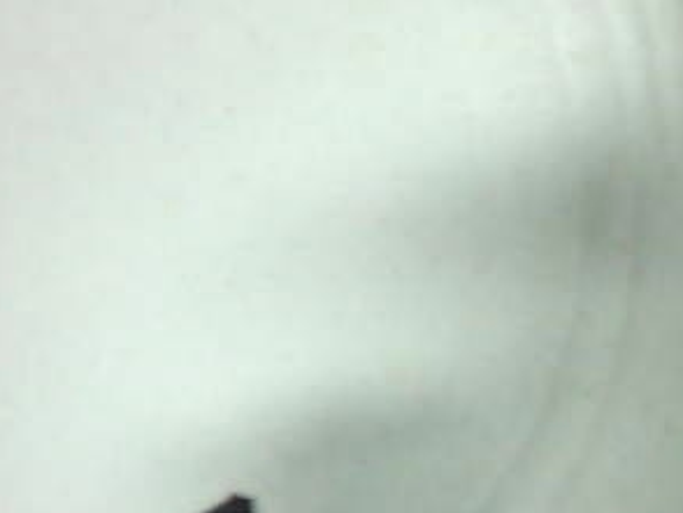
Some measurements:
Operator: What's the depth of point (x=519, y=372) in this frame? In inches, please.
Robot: 6.4
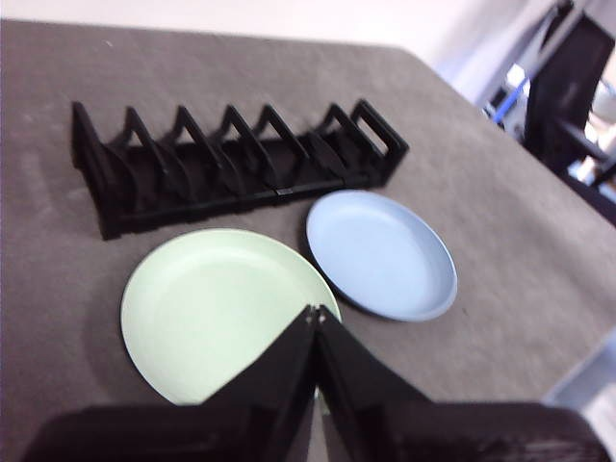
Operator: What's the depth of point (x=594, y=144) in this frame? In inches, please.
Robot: 50.6
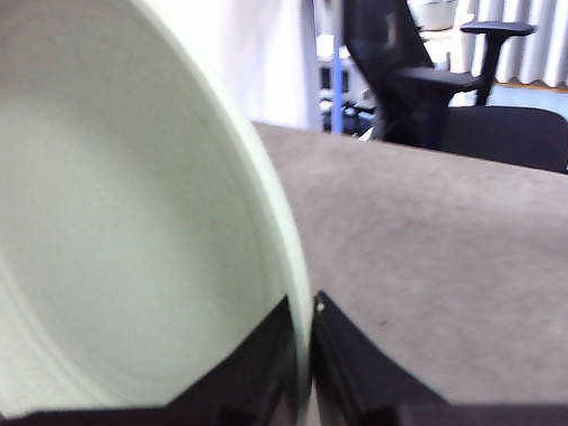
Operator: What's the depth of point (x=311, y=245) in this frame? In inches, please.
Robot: 23.5
